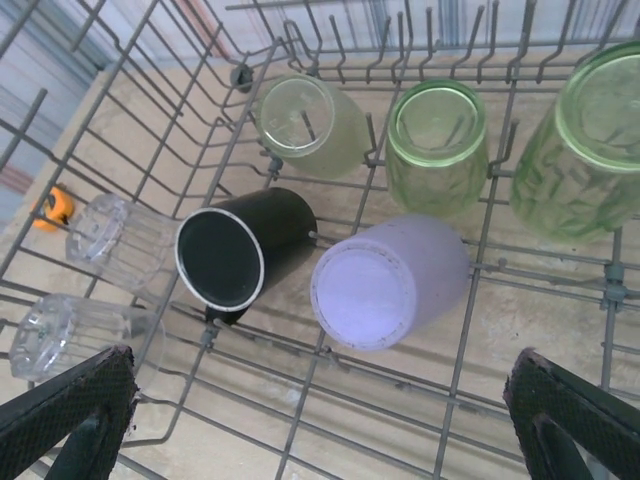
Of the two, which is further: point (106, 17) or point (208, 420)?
point (106, 17)

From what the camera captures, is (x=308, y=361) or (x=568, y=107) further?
(x=308, y=361)

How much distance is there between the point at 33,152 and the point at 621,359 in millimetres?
847

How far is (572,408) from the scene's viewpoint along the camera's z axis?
0.242 feet

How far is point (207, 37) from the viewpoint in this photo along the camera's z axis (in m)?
0.59

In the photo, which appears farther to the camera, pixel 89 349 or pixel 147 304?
pixel 147 304

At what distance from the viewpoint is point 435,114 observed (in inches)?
10.42

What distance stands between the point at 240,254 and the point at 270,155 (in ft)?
0.56

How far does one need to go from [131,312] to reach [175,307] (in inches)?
2.99

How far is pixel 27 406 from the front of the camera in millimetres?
67

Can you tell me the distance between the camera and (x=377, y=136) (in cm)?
43.2

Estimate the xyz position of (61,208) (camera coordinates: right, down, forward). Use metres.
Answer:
(-0.355, -0.040, 0.542)

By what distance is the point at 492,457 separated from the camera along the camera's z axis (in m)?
0.28

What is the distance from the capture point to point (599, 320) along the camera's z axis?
0.30 m

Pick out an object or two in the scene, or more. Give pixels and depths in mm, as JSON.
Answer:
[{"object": "orange tape measure", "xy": [55, 208], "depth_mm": 542}, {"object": "black cup", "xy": [241, 255], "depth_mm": 283}, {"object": "lavender cup", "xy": [385, 280], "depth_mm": 201}]

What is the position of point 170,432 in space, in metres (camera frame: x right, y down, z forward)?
(-0.128, 0.169, 0.340)

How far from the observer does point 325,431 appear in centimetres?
32.4

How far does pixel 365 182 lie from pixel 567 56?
9.30 inches
